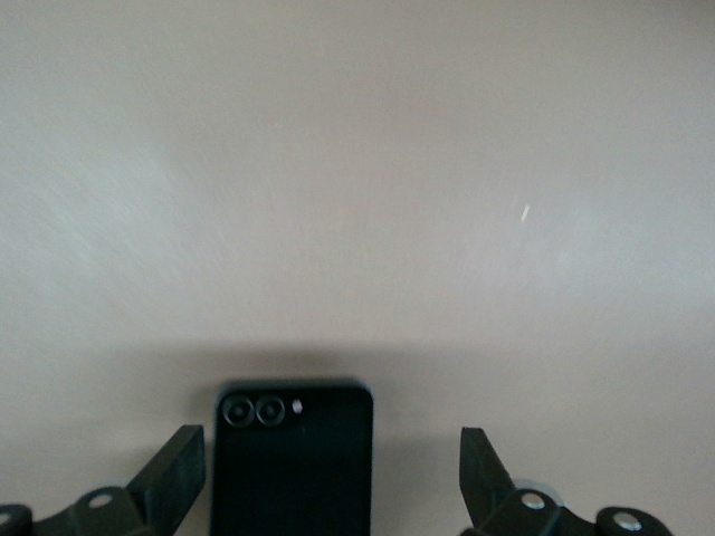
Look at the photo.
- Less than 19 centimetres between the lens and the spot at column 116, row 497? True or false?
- true
